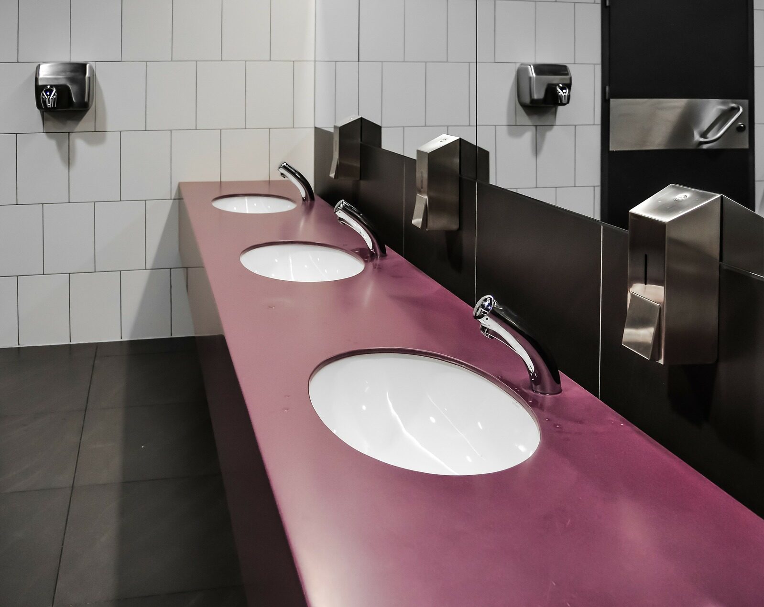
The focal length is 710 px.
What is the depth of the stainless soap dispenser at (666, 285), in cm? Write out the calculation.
Edges: (674, 184), (669, 364)
True size ≈ 20.7 cm
Apparent size = √((674 - 669)² + (364 - 184)²) = 180 px
Depth = focal length · true size / apparent size = 710 · 20.7 / 180 = 81.7 cm
